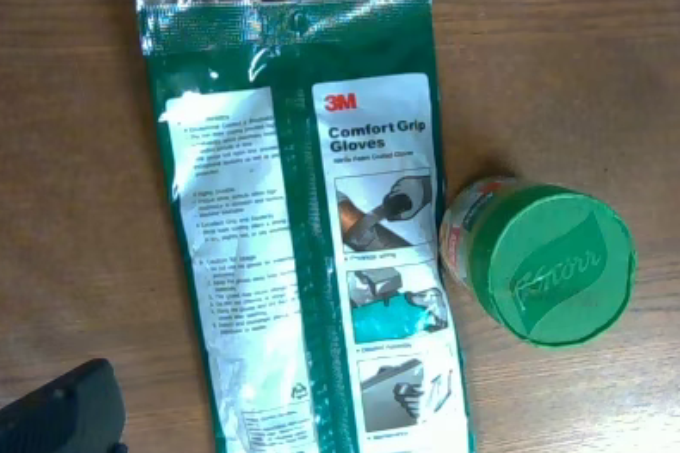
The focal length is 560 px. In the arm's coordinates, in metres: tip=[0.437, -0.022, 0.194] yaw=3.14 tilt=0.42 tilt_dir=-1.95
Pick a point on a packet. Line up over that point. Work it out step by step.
Packet: at (291, 74)
Spot straight below the gripper: (342, 232)
Offset right in the picture: about -0.024 m
Offset up in the picture: about 0.077 m
Picture right, in the arm's axes = (cos(yaw), sin(yaw)) = (cos(3.14), sin(3.14)) = (-1.000, 0.002)
Picture up, in the arm's axes = (-sin(yaw), cos(yaw)) = (-0.002, -1.000)
Move = offset right * picture right + offset up * picture up = -0.024 * (-1.000, 0.002) + 0.077 * (-0.002, -1.000) = (0.024, -0.077) m
Goal = tip + move = (0.437, -0.022) + (0.024, -0.077) = (0.461, -0.099) m
Length of the move = sqrt(0.024^2 + (-0.077)^2) = 0.081 m
Already lined up (within 0.02 m)? 0.081 >= 0.02, so no
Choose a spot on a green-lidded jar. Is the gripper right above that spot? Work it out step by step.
Green-lidded jar: at (536, 243)
Spot straight below the gripper: (342, 232)
Offset right in the picture: about 0.074 m
Offset up in the picture: about 0.004 m
Picture right, in the arm's axes = (cos(yaw), sin(yaw)) = (cos(3.14), sin(3.14)) = (-1.000, 0.002)
Picture up, in the arm's axes = (-sin(yaw), cos(yaw)) = (-0.002, -1.000)
Move = offset right * picture right + offset up * picture up = 0.074 * (-1.000, 0.002) + 0.004 * (-0.002, -1.000) = (-0.074, -0.004) m
Goal = tip + move = (0.437, -0.022) + (-0.074, -0.004) = (0.363, -0.026) m
Length of the move = sqrt((-0.074)^2 + (-0.004)^2) = 0.074 m
Lined up (within 0.02 m)? 0.074 >= 0.02, so no
